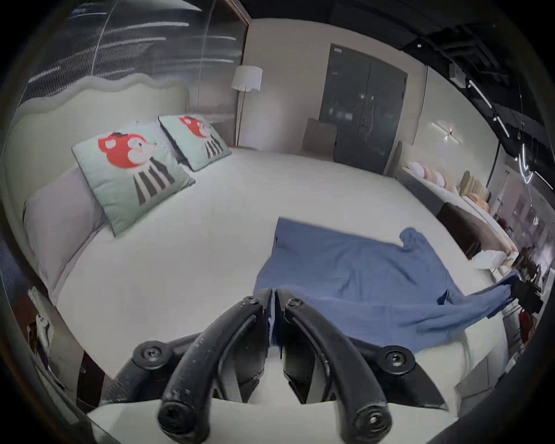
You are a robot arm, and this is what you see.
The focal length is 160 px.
The spot at (333, 171) and the spot at (372, 93): which one is nearer to the camera?
A) the spot at (333, 171) B) the spot at (372, 93)
Answer: A) the spot at (333, 171)
So how far away from us is the spot at (315, 116) in this picture?
A) 1.08m B) 2.29m C) 0.51m D) 4.88m
Answer: B) 2.29m
the spot at (406, 263) vs the spot at (297, 124), which is further away
A) the spot at (297, 124) B) the spot at (406, 263)
Answer: A) the spot at (297, 124)
From this vantage point, how far off is the spot at (325, 189)?
A) 3.59m B) 0.77m C) 1.66m
Answer: B) 0.77m
Estimate depth: the spot at (381, 153).
A) 2.48m B) 1.67m
Answer: A) 2.48m
how far away is the spot at (333, 171) from the spot at (315, 116)
A) 3.98m B) 1.88m
Answer: B) 1.88m
How far is it from the spot at (325, 189) over to the spot at (381, 153)?
A) 2.65m B) 1.28m C) 1.84m D) 0.89m
Answer: A) 2.65m
